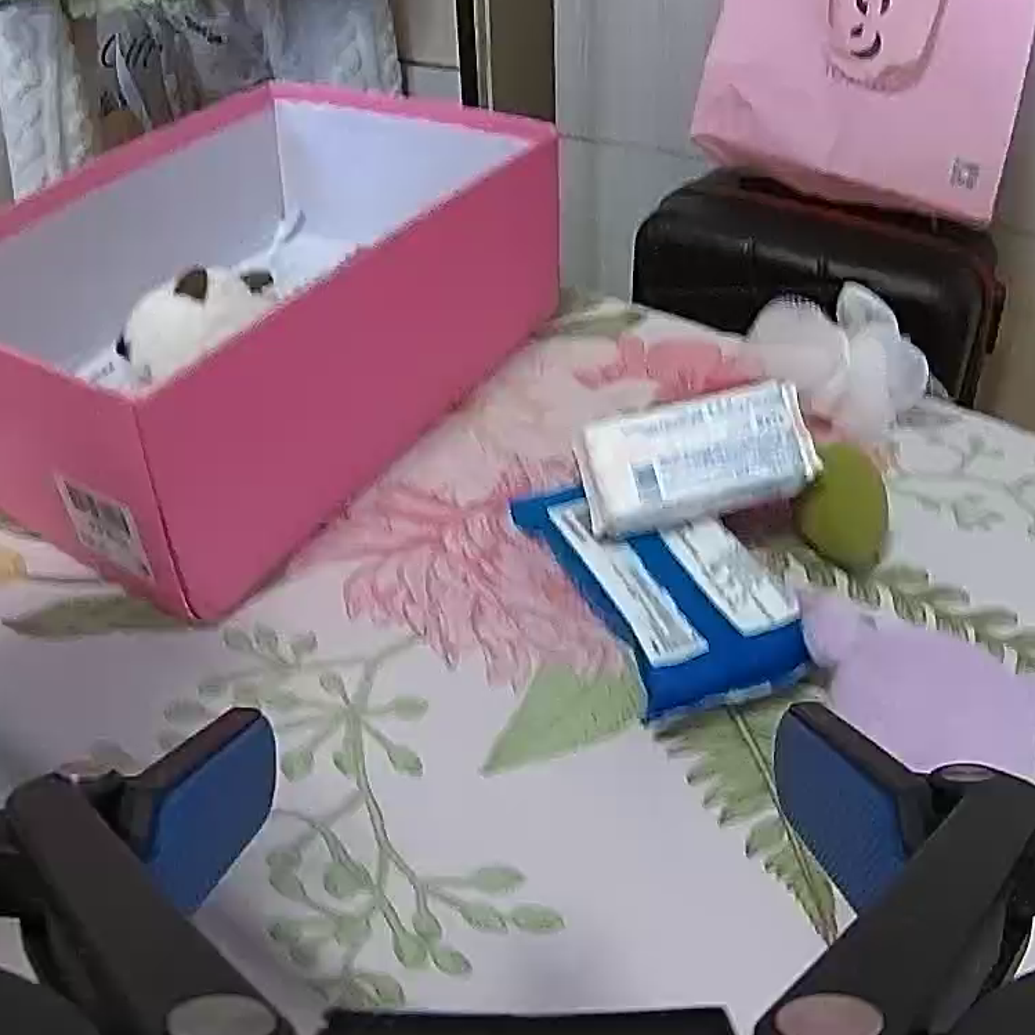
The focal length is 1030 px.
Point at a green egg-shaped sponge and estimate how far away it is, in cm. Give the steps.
Position in the image: (839, 514)
Edge pixels: (825, 559), (868, 454)
Size in the image = √((868 - 825)² + (559 - 454)²) = 113 px
Real size ≈ 4.6 cm
Depth = focal length × real size / size in the image = 1030 × 4.6 / 113 = 41.9 cm
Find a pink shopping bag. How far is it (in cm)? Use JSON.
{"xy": [862, 65], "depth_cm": 88.5}
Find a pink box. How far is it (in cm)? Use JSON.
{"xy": [187, 489], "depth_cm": 35.0}
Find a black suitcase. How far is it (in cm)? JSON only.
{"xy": [731, 239], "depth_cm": 96.9}
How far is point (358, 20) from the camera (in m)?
1.32
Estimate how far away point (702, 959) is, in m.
0.28
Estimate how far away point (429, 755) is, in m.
0.34
